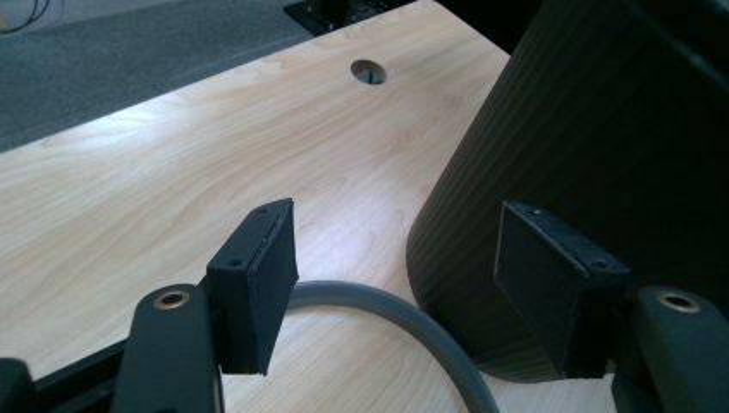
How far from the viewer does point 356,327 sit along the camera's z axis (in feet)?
0.98

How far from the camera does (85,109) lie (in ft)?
3.61

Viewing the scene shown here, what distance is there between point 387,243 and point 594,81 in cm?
23.0

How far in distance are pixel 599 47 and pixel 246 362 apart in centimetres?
15.9

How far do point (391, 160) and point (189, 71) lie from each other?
1.16m

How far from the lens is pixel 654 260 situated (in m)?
0.14

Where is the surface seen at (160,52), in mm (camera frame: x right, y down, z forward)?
(-716, -541, 1302)

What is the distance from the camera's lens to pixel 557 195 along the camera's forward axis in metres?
0.17

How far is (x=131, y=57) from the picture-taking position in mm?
1254

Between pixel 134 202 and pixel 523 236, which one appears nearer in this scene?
pixel 523 236

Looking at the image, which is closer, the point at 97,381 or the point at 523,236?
the point at 97,381

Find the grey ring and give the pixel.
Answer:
(404, 317)

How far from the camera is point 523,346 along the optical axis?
244 millimetres

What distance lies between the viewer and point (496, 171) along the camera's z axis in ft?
0.69

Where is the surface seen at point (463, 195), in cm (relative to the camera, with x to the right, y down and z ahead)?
(6.5, -0.7, 24.7)

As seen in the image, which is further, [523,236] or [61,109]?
[61,109]

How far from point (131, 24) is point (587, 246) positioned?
1.68 metres

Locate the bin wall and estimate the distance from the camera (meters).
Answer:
[604,145], 0.149 meters

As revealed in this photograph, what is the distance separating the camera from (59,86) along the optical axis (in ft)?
3.67
